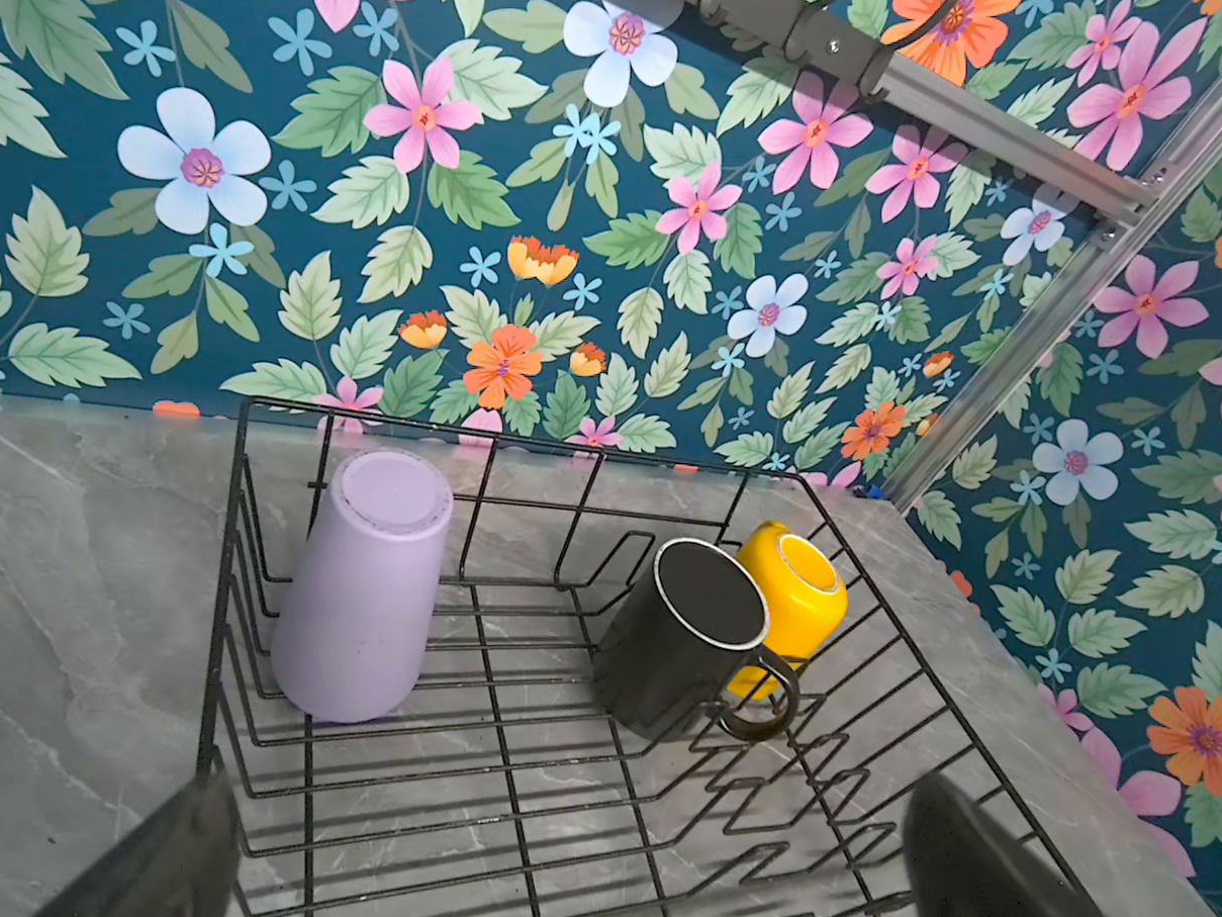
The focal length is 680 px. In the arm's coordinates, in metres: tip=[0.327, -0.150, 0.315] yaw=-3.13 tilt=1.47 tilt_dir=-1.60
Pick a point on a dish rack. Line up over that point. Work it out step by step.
Dish rack: pixel (501, 860)
Spot straight below the gripper: below the image
Offset right in the image ≈ 0.081 m
Offset up in the image ≈ 0.144 m
Image right, in the arm's axes = (cos(yaw), sin(yaw)) = (cos(-3.13), sin(-3.13)) = (-1.000, -0.012)
Image up, in the arm's axes = (-sin(yaw), cos(yaw)) = (0.012, -1.000)
Move = offset right · image right + offset up · image up = 0.081 · (-1.000, -0.012) + 0.144 · (0.012, -1.000) = (-0.079, -0.145) m
Goal = tip + move = (0.327, -0.150) + (-0.079, -0.145) = (0.248, -0.295) m
Distance to move = √((-0.079)² + (-0.145)²) = 0.165 m
Already lined up (within 0.02 m)? 0.165 ≥ 0.02, so no
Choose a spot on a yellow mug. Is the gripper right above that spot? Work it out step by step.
Yellow mug: pixel (805, 590)
Spot straight below the gripper: below the image
Offset right in the image ≈ 0.240 m
Offset up in the image ≈ 0.272 m
Image right, in the arm's axes = (cos(yaw), sin(yaw)) = (cos(-3.13), sin(-3.13)) = (-1.000, -0.012)
Image up, in the arm's axes = (-sin(yaw), cos(yaw)) = (0.012, -1.000)
Move = offset right · image right + offset up · image up = 0.240 · (-1.000, -0.012) + 0.272 · (0.012, -1.000) = (-0.237, -0.275) m
Goal = tip + move = (0.327, -0.150) + (-0.237, -0.275) = (0.090, -0.425) m
Distance to move = √((-0.237)² + (-0.275)²) = 0.363 m
Lined up (within 0.02 m)? 0.363 ≥ 0.02, so no
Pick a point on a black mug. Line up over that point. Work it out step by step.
Black mug: pixel (683, 637)
Spot straight below the gripper: below the image
Offset right in the image ≈ 0.144 m
Offset up in the image ≈ 0.214 m
Image right, in the arm's axes = (cos(yaw), sin(yaw)) = (cos(-3.13), sin(-3.13)) = (-1.000, -0.012)
Image up, in the arm's axes = (-sin(yaw), cos(yaw)) = (0.012, -1.000)
Move = offset right · image right + offset up · image up = 0.144 · (-1.000, -0.012) + 0.214 · (0.012, -1.000) = (-0.141, -0.216) m
Goal = tip + move = (0.327, -0.150) + (-0.141, -0.216) = (0.186, -0.366) m
Distance to move = √((-0.141)² + (-0.216)²) = 0.258 m
Already lined up (within 0.02 m)? 0.258 ≥ 0.02, so no
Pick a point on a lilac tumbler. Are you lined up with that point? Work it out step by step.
Lilac tumbler: pixel (346, 654)
Spot straight below the gripper: below the image
Offset right in the image ≈ -0.033 m
Offset up in the image ≈ 0.183 m
Image right, in the arm's axes = (cos(yaw), sin(yaw)) = (cos(-3.13), sin(-3.13)) = (-1.000, -0.012)
Image up, in the arm's axes = (-sin(yaw), cos(yaw)) = (0.012, -1.000)
Move = offset right · image right + offset up · image up = -0.033 · (-1.000, -0.012) + 0.183 · (0.012, -1.000) = (0.035, -0.183) m
Goal = tip + move = (0.327, -0.150) + (0.035, -0.183) = (0.362, -0.333) m
Distance to move = √(0.035² + (-0.183)²) = 0.186 m
Lined up (within 0.02 m)? 0.186 ≥ 0.02, so no
